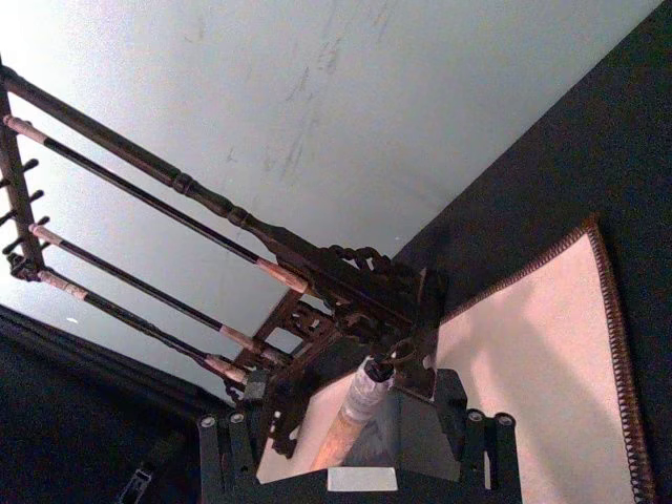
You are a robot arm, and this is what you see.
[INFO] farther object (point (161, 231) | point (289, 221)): point (161, 231)
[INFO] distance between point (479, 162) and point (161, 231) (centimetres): 45.3
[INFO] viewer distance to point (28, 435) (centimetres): 92.3
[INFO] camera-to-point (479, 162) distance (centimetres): 37.6
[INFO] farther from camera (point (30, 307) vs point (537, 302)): point (30, 307)
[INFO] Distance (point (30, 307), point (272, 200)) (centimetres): 85.6
